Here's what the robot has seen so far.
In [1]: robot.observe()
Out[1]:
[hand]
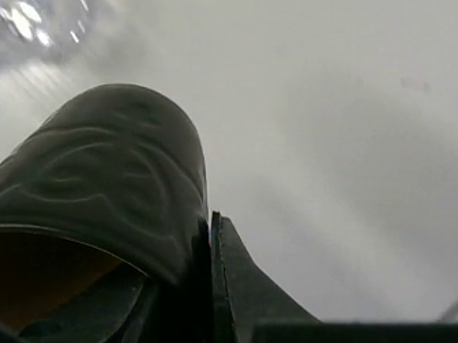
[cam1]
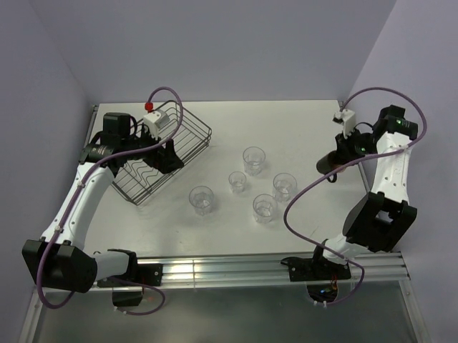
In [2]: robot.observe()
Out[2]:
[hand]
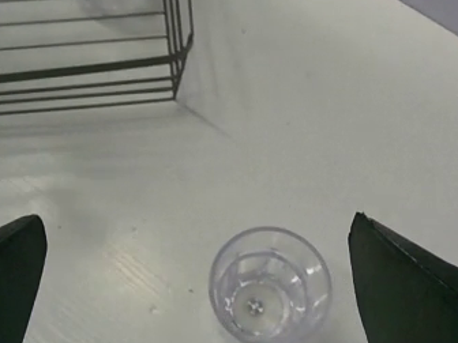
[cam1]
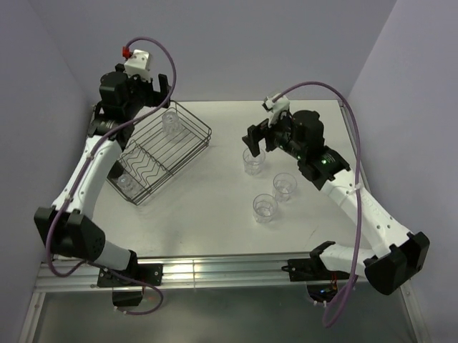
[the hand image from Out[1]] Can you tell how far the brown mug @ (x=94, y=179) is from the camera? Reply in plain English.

11.2 centimeters from the camera.

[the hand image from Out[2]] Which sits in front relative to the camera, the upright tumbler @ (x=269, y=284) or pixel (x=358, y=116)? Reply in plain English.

The upright tumbler @ (x=269, y=284), by the look of it.

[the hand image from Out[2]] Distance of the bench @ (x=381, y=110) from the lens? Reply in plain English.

Close to 52.9 centimeters.

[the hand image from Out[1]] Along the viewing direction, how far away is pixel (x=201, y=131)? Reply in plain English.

I'd estimate 33.7 centimeters.

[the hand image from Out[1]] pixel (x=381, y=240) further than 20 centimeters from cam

yes

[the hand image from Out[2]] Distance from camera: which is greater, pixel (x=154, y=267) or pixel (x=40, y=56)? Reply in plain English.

Pixel (x=40, y=56), I'd say.

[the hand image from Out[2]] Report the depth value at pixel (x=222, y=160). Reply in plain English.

The depth is 49.5 centimeters.

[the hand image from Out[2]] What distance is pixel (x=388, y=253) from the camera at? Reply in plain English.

It's about 11.8 centimeters away.

